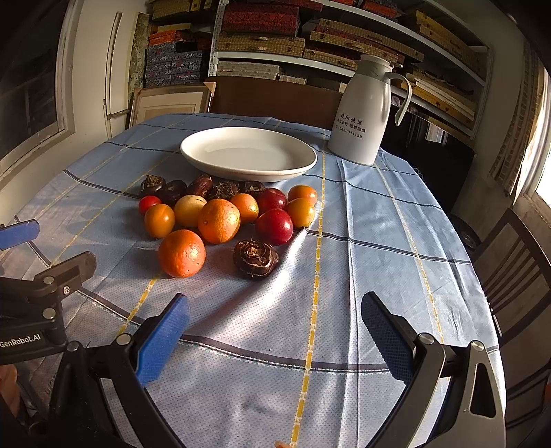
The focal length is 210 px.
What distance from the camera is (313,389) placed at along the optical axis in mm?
125

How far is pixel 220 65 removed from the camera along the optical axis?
1.003m

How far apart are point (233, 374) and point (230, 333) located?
0.034m

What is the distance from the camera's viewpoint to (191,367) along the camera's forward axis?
4.87 inches

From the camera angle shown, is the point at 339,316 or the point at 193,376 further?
the point at 339,316

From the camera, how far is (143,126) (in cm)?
51.0

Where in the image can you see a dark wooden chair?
[517, 272]

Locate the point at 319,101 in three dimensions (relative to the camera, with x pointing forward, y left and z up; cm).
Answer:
(106.9, -25.3, 79.6)

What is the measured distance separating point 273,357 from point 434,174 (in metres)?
1.716

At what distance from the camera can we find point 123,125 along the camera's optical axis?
110.8cm

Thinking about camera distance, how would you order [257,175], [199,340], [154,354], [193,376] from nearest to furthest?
[154,354]
[193,376]
[199,340]
[257,175]

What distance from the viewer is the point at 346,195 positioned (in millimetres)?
350

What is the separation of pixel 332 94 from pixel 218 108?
0.708 metres

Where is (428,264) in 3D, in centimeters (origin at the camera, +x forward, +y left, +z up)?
(25.0, -22.1, -4.4)

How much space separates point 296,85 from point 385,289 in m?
1.253

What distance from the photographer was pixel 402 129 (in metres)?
1.589

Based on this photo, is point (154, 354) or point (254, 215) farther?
point (254, 215)

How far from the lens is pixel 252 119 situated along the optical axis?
657 millimetres
